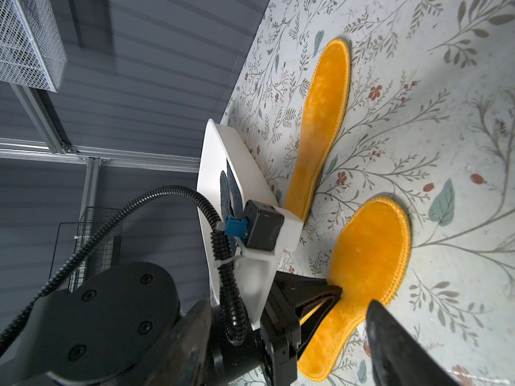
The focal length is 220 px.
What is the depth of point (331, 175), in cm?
26.8
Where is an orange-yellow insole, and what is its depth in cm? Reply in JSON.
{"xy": [373, 244], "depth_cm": 20.7}
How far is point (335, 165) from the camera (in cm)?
26.3
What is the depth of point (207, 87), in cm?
62.9
